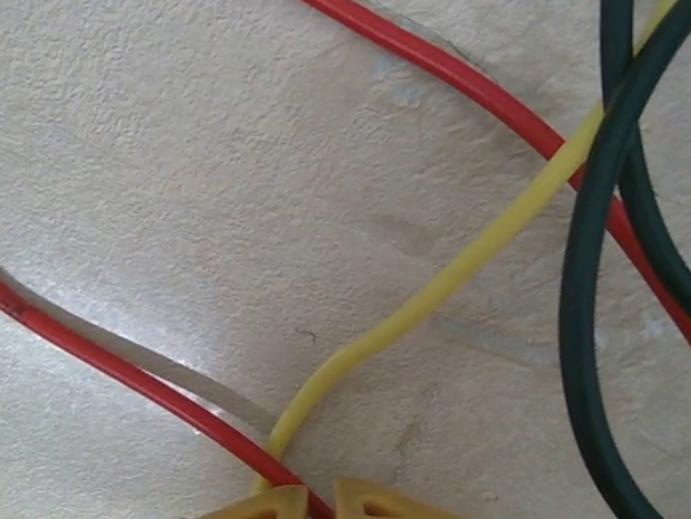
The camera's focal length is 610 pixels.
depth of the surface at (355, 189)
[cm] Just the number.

8.7

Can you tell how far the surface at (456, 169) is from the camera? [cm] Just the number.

8.6

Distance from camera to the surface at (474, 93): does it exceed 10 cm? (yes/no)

no

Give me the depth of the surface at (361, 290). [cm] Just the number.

9.0

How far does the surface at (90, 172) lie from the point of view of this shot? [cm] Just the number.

8.8

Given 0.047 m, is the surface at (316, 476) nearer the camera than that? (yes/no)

no

